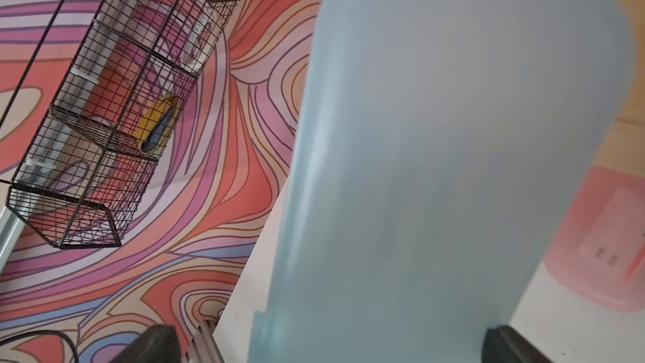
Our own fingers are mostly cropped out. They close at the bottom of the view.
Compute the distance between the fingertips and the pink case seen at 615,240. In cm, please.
About 28.9 cm

